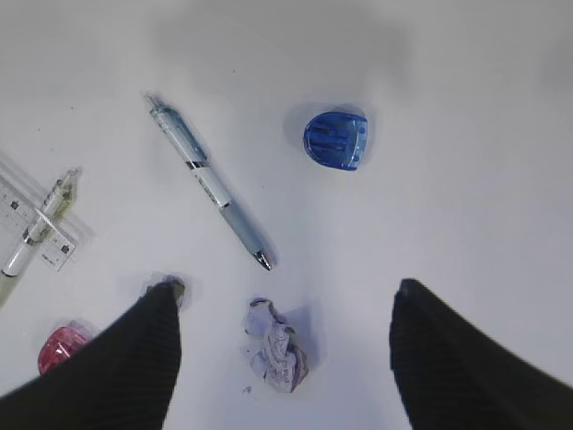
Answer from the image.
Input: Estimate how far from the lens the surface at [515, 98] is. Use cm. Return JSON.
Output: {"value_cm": 28.6}
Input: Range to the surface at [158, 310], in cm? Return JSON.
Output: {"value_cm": 10.1}
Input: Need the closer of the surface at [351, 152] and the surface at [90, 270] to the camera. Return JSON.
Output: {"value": "surface at [351, 152]"}
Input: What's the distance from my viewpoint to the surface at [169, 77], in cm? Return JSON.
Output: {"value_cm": 31.5}
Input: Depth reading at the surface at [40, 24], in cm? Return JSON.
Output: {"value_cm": 32.2}
